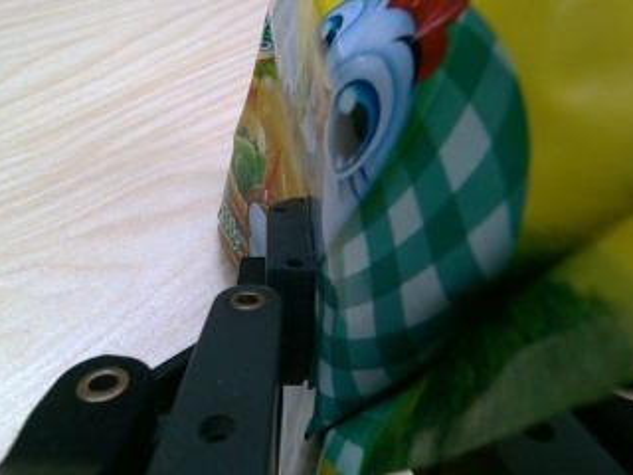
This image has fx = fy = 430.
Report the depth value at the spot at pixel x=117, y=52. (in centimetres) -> Approximately 22 cm.
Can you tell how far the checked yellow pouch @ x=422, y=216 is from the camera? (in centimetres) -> Approximately 6 cm.
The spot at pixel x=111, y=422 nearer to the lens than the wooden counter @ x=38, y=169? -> Yes.
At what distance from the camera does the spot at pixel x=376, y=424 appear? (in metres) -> Approximately 0.07 m.
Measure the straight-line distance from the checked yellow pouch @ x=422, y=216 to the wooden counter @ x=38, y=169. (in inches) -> Approximately 7 in.
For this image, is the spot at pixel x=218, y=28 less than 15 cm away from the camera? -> No.
